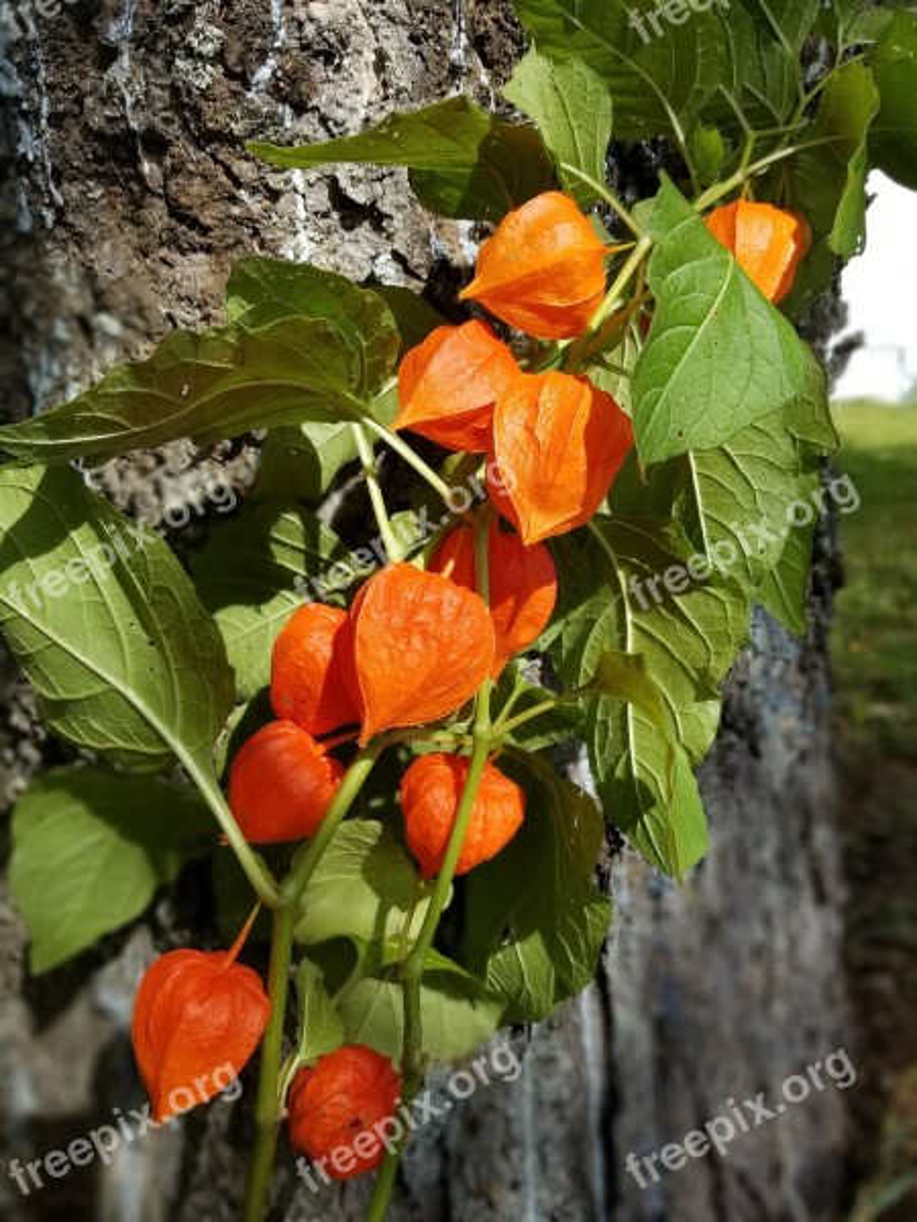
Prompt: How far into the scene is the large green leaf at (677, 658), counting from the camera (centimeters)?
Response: Roughly 60.5 cm.

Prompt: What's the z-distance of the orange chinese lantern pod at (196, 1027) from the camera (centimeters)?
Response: 54.4 cm, roughly.

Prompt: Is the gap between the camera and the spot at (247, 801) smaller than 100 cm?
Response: Yes

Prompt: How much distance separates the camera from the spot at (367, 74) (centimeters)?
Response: 65.8 cm or so.

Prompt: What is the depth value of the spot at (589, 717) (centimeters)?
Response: Looks like 60.4 cm.

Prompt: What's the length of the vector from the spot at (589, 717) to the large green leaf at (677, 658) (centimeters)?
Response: My estimate is 3.3 cm.

